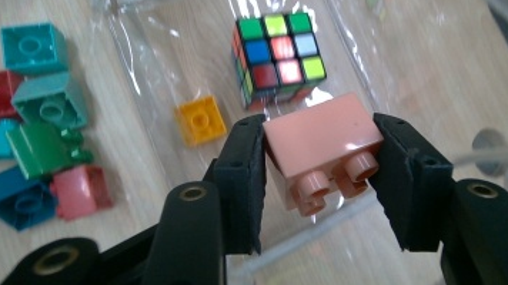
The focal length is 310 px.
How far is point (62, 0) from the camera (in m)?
0.25
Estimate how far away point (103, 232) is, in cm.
22.3
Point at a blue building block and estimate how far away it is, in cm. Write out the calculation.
Location: (34, 44)
Edges: (32, 24), (36, 74)
Apparent size = sqrt((36 - 32)^2 + (74 - 24)^2) = 50 px
Actual size ≈ 3.5 cm
Distance from the camera = focal length * actual size / apparent size = 310 * 3.5 / 50 = 21.7 cm
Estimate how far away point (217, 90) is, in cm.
26.2
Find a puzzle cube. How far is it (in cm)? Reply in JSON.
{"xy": [280, 67], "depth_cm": 21.8}
